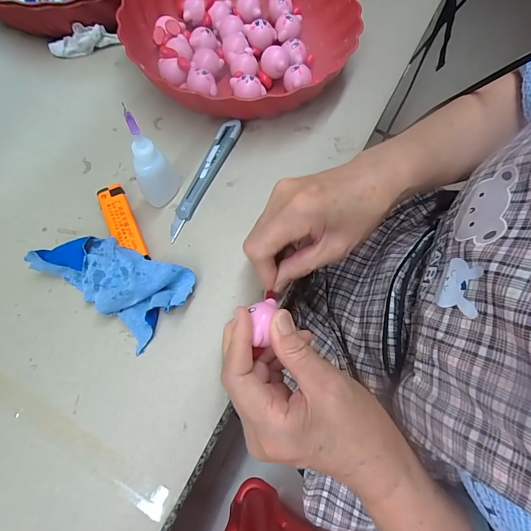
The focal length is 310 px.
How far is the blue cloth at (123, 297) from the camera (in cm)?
25.1
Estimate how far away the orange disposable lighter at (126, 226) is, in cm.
27.3
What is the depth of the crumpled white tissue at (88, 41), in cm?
35.5
